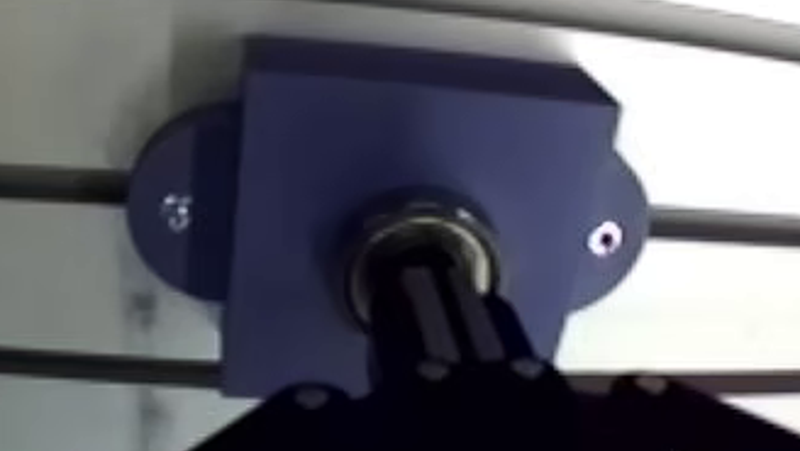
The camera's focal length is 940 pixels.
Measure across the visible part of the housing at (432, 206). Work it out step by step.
Physical span ≈ 11.7 cm
Edge pixels: (129, 224), (645, 195)
Span in the image = √((645 − 129)² + (224 − 195)²) = 517 px
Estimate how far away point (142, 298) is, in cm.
22.0
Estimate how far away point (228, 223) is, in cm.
19.9
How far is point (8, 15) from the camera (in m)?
0.188
